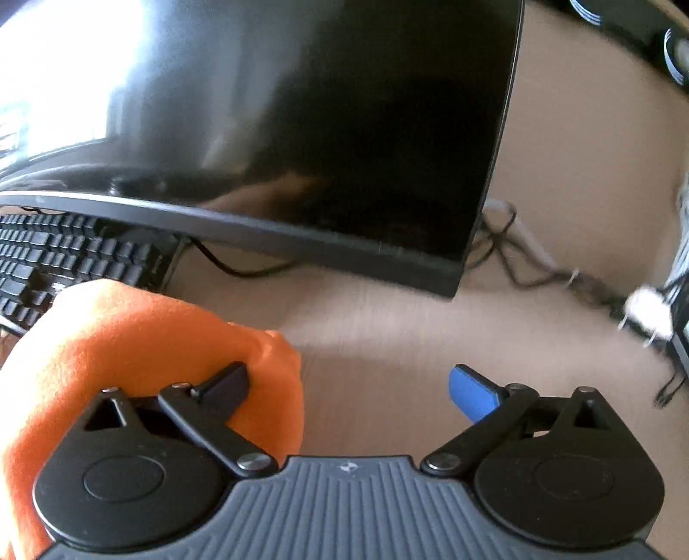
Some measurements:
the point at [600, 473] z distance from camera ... 1.6 in
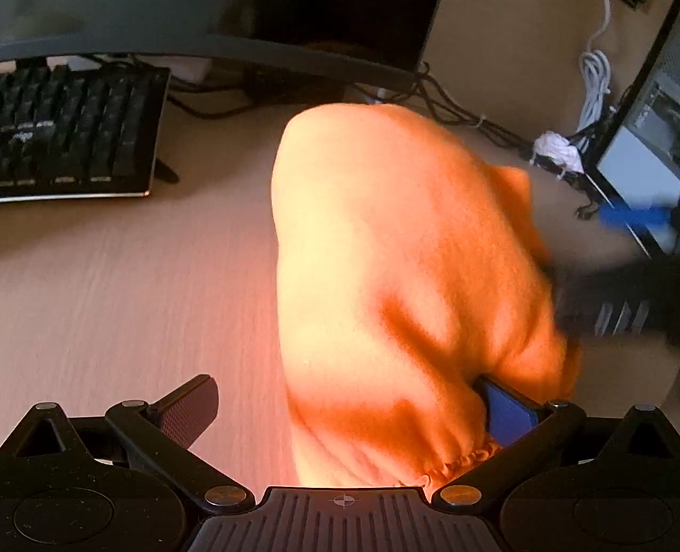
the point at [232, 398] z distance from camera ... 7.2 in
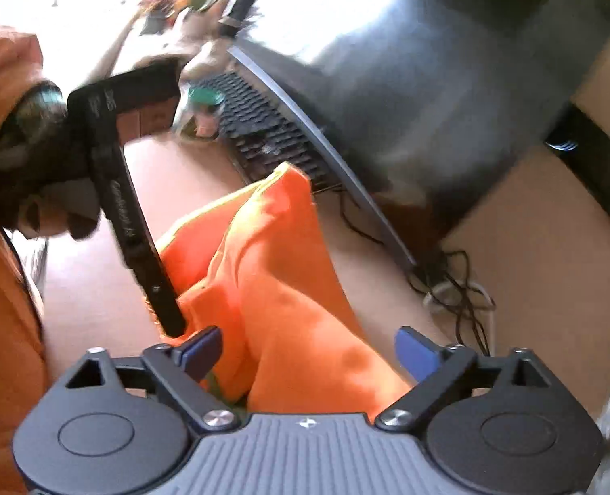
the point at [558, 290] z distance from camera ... 12.4 in
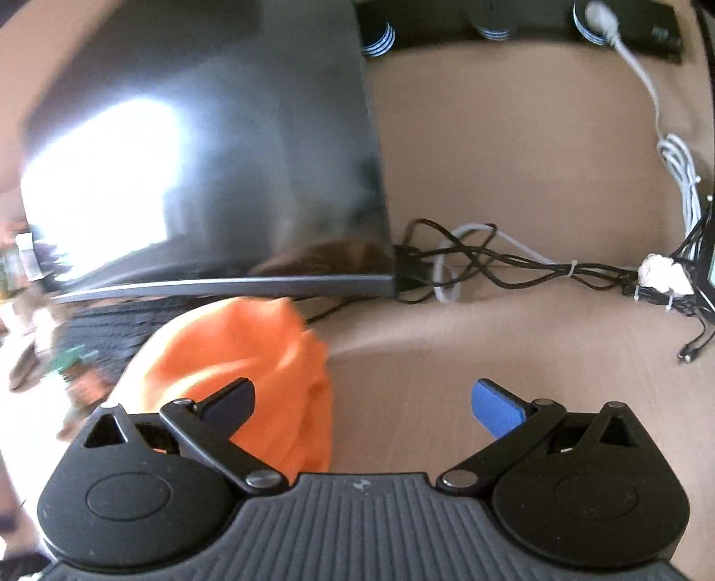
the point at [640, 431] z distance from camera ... 2.4 in
